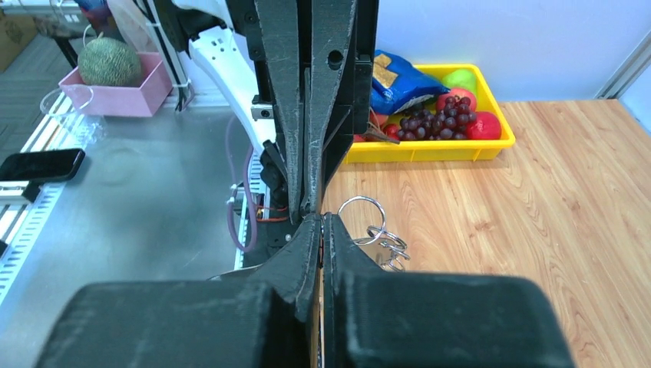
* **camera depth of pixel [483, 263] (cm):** 52.1
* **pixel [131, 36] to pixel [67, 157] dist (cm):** 32.8
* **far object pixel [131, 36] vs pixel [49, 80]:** pixel [49, 80]
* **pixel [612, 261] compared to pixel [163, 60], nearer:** pixel [612, 261]
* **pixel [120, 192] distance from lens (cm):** 60.2
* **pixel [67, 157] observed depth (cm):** 63.2
